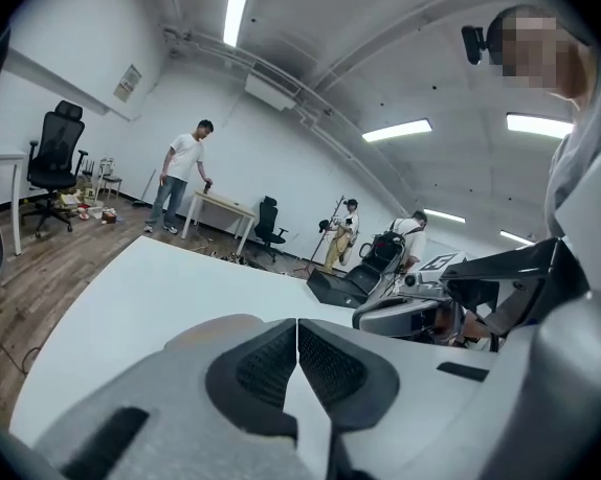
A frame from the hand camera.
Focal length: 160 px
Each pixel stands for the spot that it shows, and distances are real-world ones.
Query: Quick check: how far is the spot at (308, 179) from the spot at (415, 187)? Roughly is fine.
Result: 13 ft
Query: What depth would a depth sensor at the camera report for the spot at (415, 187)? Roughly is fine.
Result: 15 ft
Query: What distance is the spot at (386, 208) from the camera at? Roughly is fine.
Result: 16 ft
